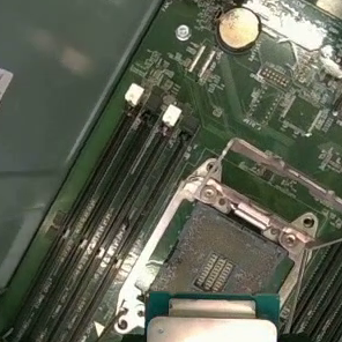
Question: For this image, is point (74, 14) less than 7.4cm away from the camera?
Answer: Nope.

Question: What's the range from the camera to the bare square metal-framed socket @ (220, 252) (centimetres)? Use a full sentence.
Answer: The bare square metal-framed socket @ (220, 252) appears at a camera distance of 23.2cm.

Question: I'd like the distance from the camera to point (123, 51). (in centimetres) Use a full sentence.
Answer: The range from the camera to point (123, 51) is 22.5cm.

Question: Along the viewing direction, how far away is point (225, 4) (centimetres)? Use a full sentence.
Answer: Point (225, 4) lies at roughly 23.2cm from the camera.

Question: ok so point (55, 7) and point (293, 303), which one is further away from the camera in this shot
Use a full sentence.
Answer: Of the pair point (55, 7) and point (293, 303), the one farther out is point (293, 303).

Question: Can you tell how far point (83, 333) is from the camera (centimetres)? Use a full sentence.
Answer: The estimated depth of point (83, 333) from the camera is 24.1cm.

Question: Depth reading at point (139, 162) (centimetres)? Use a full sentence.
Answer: The distance between the lens and point (139, 162) is 23.5cm.

